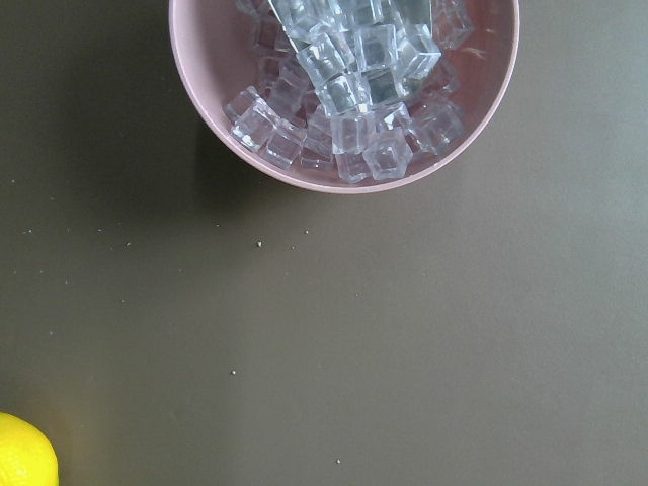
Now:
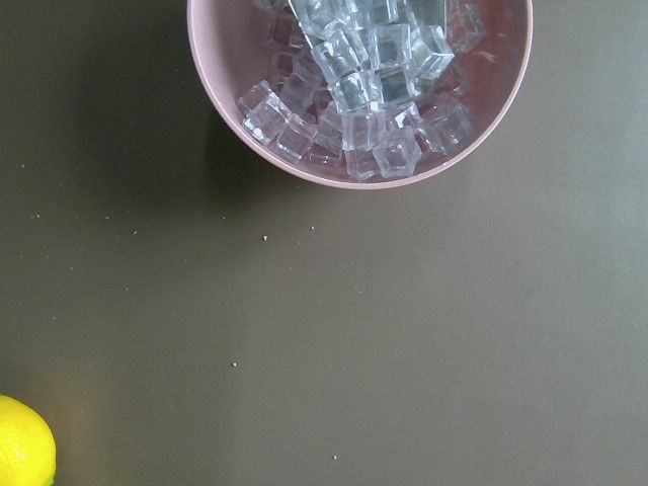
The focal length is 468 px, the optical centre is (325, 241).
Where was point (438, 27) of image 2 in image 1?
[424, 26]
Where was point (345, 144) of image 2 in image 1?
[335, 147]
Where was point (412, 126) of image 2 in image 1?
[402, 126]
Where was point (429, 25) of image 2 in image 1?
[415, 24]
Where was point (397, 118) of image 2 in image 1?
[386, 120]
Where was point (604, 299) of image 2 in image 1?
[603, 291]
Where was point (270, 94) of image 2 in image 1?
[258, 100]
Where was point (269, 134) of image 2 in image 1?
[258, 140]
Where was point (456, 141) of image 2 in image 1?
[447, 140]
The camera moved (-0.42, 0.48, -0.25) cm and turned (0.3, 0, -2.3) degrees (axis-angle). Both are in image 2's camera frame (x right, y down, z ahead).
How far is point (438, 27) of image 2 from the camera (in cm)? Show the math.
In image 1: (424, 26)
Lens distortion: small
Without the rotation = (424, 26) rotated by (-0.3, 0, 2.3) degrees = (432, 33)
Disparity in x = 432 - 438 = -6 px, too small to triangulate
Depth ≈ 28.1 cm
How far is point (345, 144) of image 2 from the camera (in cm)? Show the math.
In image 1: (335, 147)
Lens distortion: small
Without the rotation = (335, 147) rotated by (-0.3, 0, 2.3) degrees = (339, 150)
Disparity in x = 339 - 345 = -6 px, too small to triangulate
Depth ≈ 29.8 cm
